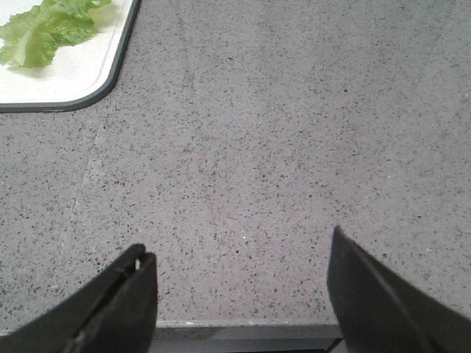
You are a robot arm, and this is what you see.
from the fingertips, is the lettuce at (48, 26) under 10 inches away

no

